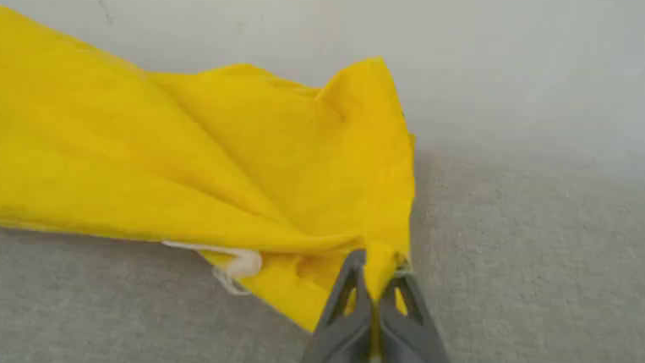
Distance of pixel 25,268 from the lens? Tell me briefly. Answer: Somewhere near 0.15 m.
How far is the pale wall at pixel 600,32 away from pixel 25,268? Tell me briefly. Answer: Roughly 0.31 m in a straight line.
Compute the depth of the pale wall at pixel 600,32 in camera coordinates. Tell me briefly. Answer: Approximately 0.24 m.
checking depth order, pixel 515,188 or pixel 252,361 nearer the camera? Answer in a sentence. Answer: It looks like pixel 252,361 is nearer.
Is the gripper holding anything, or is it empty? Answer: It's holding a bit of the yellow fabric between its fingertips.
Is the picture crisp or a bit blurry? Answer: It's a bit soft and blurry, with little fine detail.
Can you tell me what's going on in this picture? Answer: A dark gripper is pinching a piece of bright yellow fabric with a white cord or tag on it, over a grey-beige textured surface beside a pale wall.
